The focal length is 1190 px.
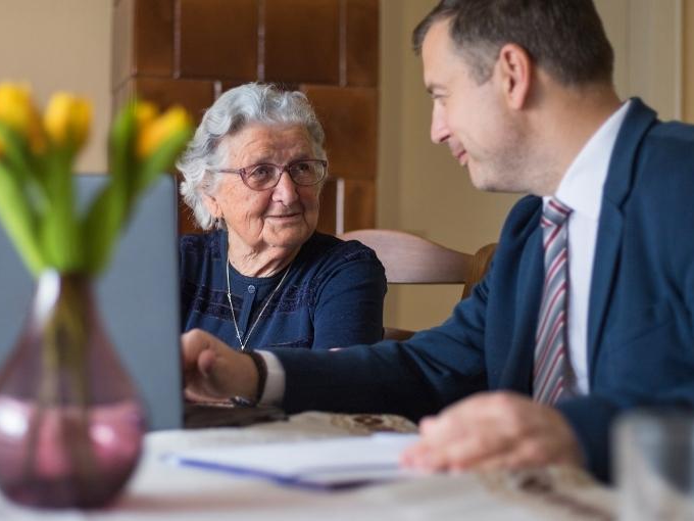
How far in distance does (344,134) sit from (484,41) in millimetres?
2271

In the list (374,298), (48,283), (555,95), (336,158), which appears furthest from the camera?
(336,158)

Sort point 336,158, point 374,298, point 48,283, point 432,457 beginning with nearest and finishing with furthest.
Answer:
point 48,283 → point 432,457 → point 374,298 → point 336,158

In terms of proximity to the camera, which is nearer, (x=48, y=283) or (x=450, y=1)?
(x=48, y=283)

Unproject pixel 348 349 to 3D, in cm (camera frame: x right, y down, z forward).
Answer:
(0, 12, 160)

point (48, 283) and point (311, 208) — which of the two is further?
point (311, 208)

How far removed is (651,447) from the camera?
0.68 m

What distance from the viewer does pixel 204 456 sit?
0.99 m

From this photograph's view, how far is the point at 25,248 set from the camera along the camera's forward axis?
78 centimetres

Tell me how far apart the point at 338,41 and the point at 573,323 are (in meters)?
2.46

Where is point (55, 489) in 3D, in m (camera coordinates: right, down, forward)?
(-0.19, 0.15, 0.78)

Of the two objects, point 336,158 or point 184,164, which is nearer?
point 184,164

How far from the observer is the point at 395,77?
4286 millimetres

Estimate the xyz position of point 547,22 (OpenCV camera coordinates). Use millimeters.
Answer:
(257, -304, 1540)

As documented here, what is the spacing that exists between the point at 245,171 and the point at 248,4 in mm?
1531

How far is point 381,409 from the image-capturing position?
160cm

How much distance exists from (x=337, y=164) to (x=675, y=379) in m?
2.60

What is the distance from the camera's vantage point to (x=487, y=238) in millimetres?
4368

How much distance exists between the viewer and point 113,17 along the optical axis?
13.1 feet

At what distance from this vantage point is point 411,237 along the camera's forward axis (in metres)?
2.69

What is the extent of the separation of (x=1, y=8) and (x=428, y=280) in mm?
2026

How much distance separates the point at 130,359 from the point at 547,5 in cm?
77

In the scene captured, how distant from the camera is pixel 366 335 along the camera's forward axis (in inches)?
84.5
